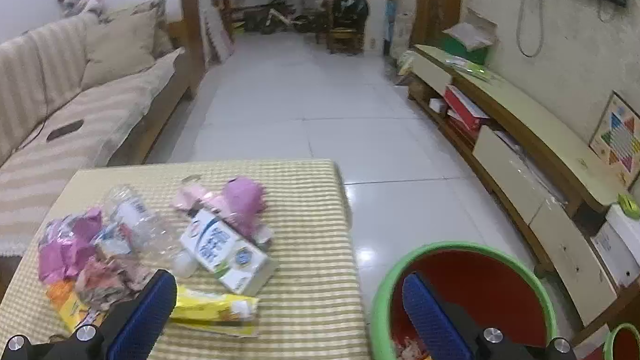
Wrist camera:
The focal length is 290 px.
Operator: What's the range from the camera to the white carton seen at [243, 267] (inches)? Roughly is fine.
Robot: Estimated at 11in.
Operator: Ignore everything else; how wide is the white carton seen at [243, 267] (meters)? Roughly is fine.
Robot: Just about 0.05m.
